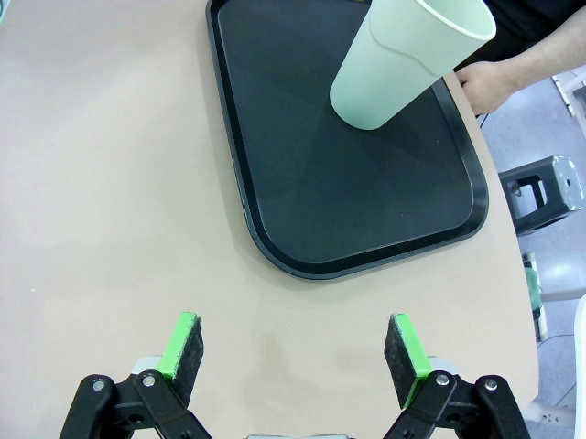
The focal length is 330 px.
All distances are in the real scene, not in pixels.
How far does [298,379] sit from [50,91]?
14.46 inches

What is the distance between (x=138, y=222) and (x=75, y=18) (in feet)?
0.927

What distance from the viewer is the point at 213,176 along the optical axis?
276 millimetres

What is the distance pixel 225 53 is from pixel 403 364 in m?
0.318

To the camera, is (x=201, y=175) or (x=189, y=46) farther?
(x=189, y=46)

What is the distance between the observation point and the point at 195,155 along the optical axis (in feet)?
0.904

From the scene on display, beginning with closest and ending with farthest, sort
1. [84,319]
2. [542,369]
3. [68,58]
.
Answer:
[84,319]
[68,58]
[542,369]

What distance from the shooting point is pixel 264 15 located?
324mm

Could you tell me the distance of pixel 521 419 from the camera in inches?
2.48

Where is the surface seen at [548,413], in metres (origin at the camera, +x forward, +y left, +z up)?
(0.475, -0.554, -0.407)

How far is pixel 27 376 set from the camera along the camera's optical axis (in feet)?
0.644

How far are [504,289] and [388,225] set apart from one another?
0.172 m

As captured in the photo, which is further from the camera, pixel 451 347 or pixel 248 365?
pixel 451 347

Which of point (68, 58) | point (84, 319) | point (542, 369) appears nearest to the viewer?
point (84, 319)

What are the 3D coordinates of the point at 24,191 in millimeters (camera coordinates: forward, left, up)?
(230, 248, 33)

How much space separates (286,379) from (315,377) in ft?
0.082

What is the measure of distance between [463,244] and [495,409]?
282mm

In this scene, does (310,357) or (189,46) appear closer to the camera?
(310,357)

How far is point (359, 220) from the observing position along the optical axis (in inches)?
11.52

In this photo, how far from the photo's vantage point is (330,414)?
0.253 meters

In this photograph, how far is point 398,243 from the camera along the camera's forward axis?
0.973ft

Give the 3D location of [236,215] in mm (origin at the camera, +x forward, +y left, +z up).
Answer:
(273, 48, 10)

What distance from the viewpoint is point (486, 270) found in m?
0.322
